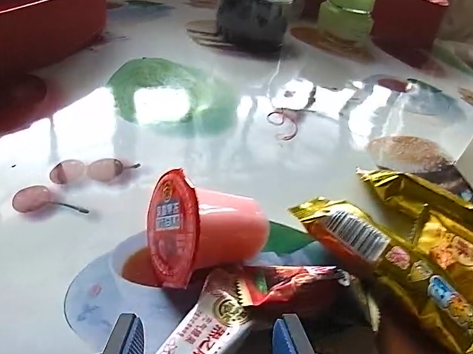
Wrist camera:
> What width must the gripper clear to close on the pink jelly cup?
approximately 4.7 cm
